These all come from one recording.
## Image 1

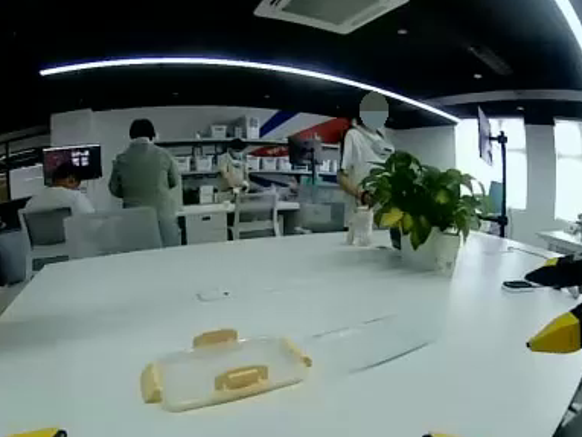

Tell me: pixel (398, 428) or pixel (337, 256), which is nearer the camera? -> pixel (398, 428)
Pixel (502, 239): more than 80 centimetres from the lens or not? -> yes
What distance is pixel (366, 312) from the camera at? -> around 55.6 centimetres
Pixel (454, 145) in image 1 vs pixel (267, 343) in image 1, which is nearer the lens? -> pixel (267, 343) in image 1
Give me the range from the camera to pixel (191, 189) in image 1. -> around 590.5 centimetres
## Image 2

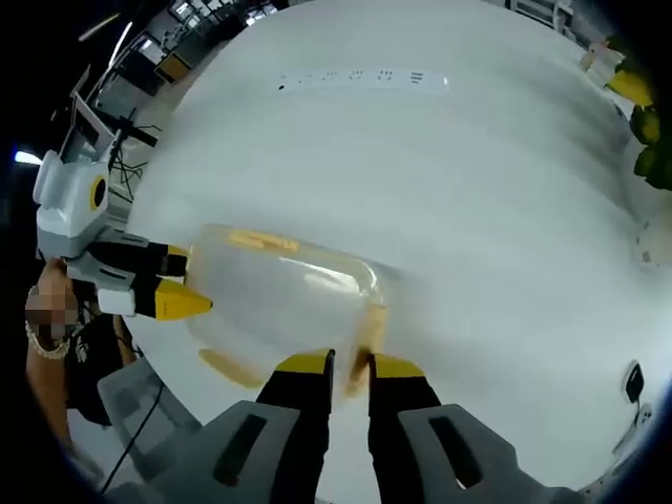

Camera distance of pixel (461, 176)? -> around 18.5 centimetres
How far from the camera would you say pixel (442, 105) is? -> around 19.8 centimetres
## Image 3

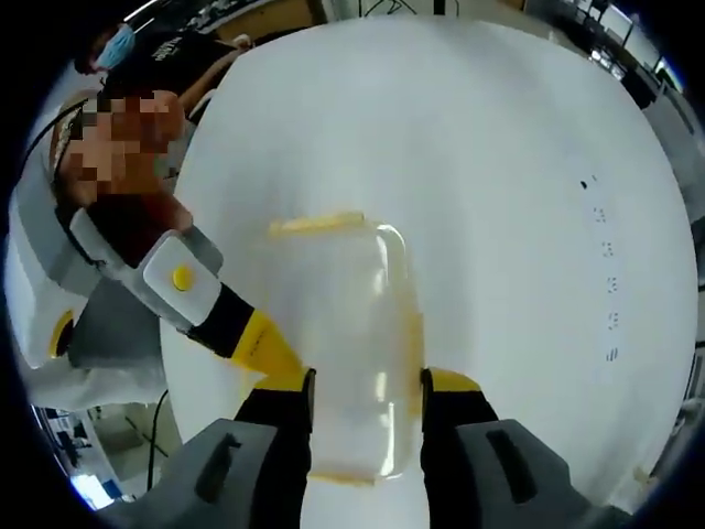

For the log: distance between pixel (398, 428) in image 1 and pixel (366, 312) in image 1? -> around 30.4 centimetres
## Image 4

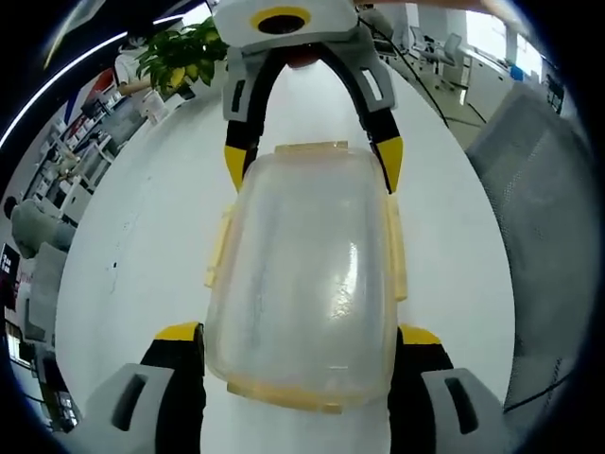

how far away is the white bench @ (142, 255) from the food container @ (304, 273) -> around 28.5 centimetres
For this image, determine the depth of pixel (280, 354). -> around 8.9 centimetres
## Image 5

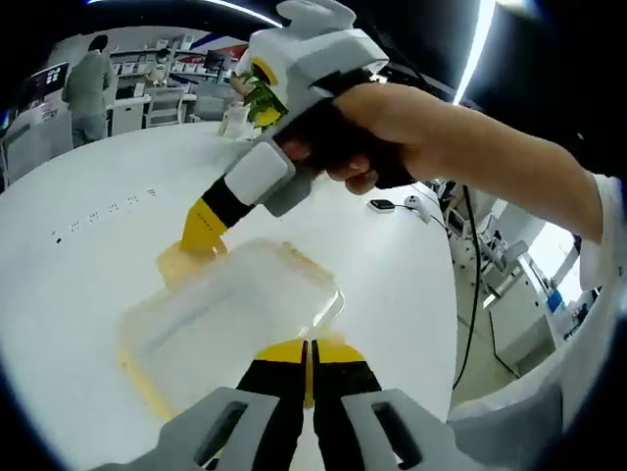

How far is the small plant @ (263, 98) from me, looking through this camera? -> around 42.0 centimetres
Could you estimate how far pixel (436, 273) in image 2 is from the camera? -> around 18.3 centimetres
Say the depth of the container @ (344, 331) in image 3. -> around 20.0 centimetres
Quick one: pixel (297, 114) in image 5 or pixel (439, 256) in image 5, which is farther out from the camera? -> pixel (439, 256) in image 5
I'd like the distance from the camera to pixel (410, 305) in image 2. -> around 18.7 centimetres
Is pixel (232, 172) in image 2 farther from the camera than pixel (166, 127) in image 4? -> no
